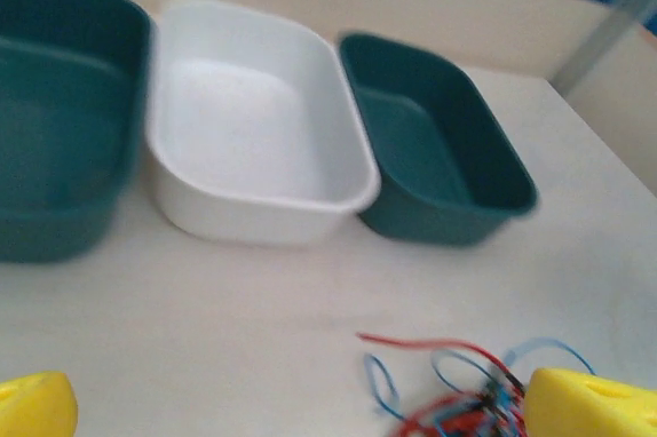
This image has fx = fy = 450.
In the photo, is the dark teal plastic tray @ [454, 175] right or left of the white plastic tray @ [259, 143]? right
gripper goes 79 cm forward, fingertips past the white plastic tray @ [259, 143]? Yes
